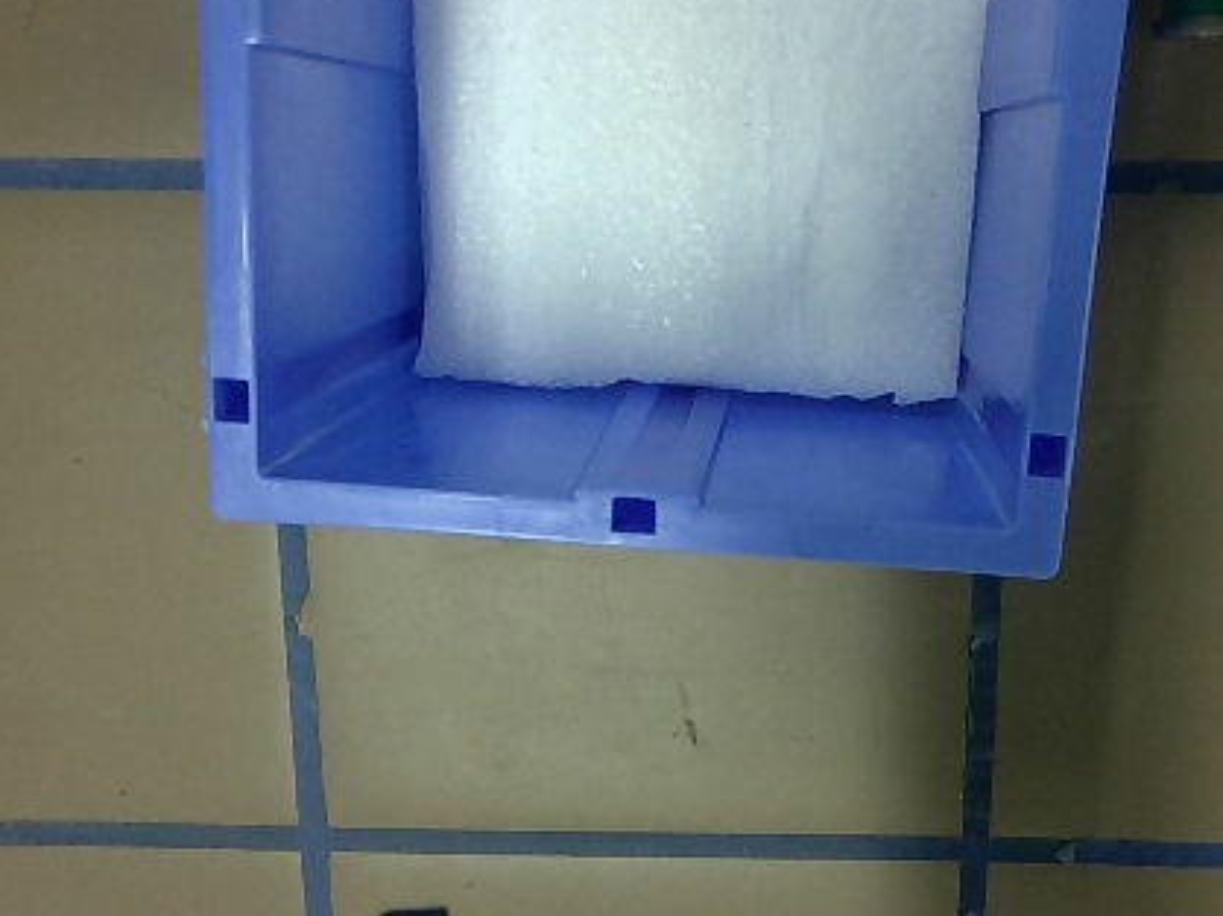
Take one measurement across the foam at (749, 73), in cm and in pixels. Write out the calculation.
Physical size ≈ 15.9 cm
Opposite edges: (419, 73), (975, 73)
Size in pixels = 975 - 419 = 556 px
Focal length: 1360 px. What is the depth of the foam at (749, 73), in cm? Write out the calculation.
Depth = focal length × physical size / size in pixels = 1360 × 15.9 / 556 = 38.9 cm
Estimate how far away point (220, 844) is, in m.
0.493
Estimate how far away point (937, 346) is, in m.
0.407
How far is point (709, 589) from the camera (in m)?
0.466
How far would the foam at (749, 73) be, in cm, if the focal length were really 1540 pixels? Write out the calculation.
Depth = focal length × physical size / size in pixels = 1540 × 15.9 / 556 = 44.0 cm
